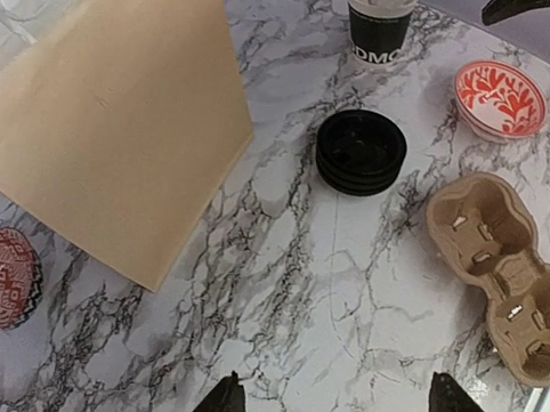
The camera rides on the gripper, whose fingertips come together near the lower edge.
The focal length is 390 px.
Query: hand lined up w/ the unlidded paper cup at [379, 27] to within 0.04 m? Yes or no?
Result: no
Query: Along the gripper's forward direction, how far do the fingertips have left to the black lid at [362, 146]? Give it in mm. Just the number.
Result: 317
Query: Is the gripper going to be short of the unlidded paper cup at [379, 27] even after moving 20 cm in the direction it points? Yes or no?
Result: yes
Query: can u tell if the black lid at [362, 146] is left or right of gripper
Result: right
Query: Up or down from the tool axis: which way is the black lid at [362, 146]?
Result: down
